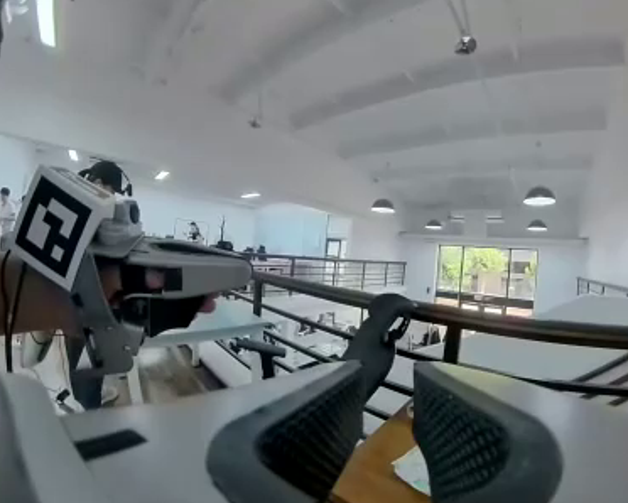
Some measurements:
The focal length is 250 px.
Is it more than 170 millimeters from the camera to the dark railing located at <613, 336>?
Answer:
yes
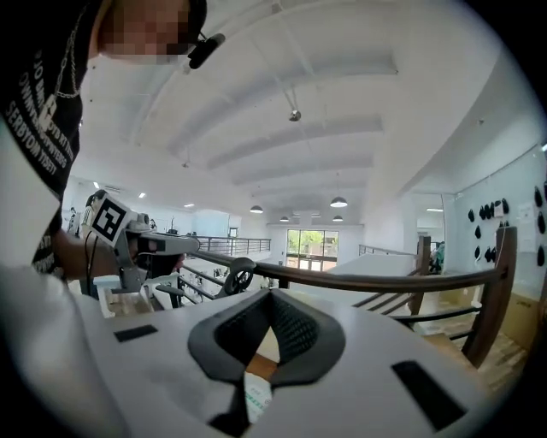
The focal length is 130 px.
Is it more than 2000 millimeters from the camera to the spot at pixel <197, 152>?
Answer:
yes
